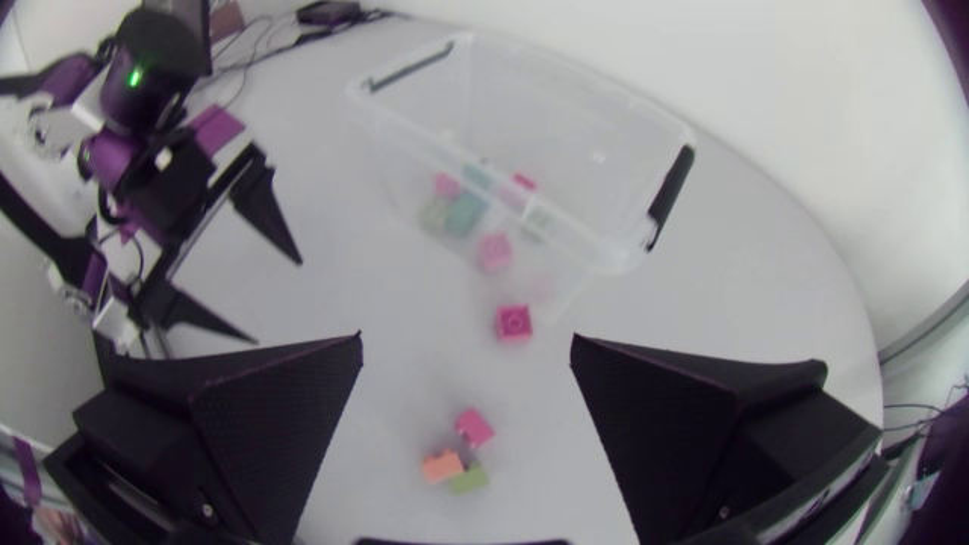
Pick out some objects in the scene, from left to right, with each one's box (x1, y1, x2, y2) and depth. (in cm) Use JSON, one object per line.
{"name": "clear plastic bin", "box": [347, 32, 695, 321], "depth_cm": 41.1}
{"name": "green toy block", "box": [419, 197, 450, 233], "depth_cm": 35.3}
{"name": "pink toy block", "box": [422, 450, 465, 484], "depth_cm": 24.5}
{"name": "pink toy block", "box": [435, 174, 462, 200], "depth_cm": 27.9}
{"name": "teal toy block", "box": [444, 191, 488, 238], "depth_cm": 28.1}
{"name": "green toy block", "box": [448, 462, 489, 495], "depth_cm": 24.0}
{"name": "pink toy block", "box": [454, 409, 495, 448], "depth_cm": 26.5}
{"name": "teal toy block", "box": [462, 164, 494, 192], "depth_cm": 22.1}
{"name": "pink toy block", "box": [478, 233, 512, 271], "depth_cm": 30.5}
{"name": "pink toy block", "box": [497, 306, 533, 342], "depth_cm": 33.0}

